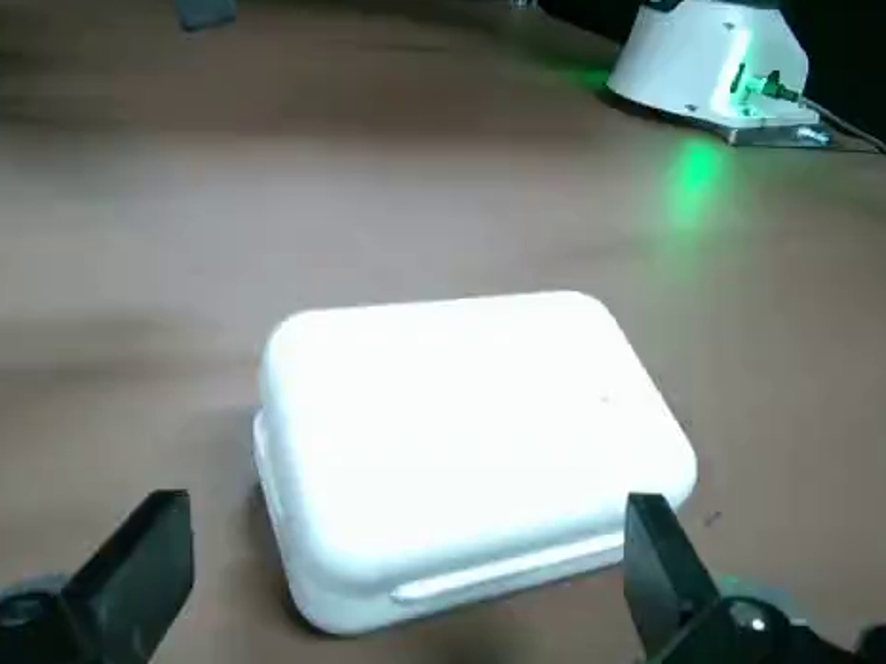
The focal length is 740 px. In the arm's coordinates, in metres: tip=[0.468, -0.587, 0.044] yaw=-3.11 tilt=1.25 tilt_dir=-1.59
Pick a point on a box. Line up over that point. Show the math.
Box: at (470, 434)
Spot straight below the gripper: (407, 542)
Offset right in the image ≈ 0.013 m
Offset up in the image ≈ 0.026 m
Image right, in the arm's axes = (cos(yaw), sin(yaw)) = (cos(-3.11), sin(-3.11)) = (-1.000, -0.032)
Image up, in the arm's axes = (-sin(yaw), cos(yaw)) = (0.032, -1.000)
Move = offset right × image right + offset up × image up = 0.013 × (-1.000, -0.032) + 0.026 × (0.032, -1.000) = (-0.012, -0.026) m
Target = tip + move = (0.468, -0.587) + (-0.012, -0.026) = (0.456, -0.613) m
Distance to move = √((-0.012)² + (-0.026)²) = 0.029 m
Lined up before the move (within 0.02 m)? 0.029 ≥ 0.02, so no
